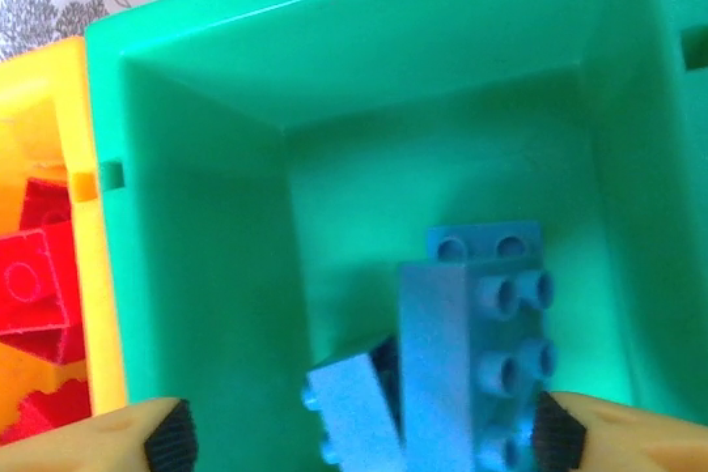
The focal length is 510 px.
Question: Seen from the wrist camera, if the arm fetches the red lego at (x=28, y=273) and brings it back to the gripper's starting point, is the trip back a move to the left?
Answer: No.

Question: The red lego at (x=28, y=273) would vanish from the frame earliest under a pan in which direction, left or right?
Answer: Right.

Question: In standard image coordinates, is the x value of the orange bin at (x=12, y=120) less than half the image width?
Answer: Yes.

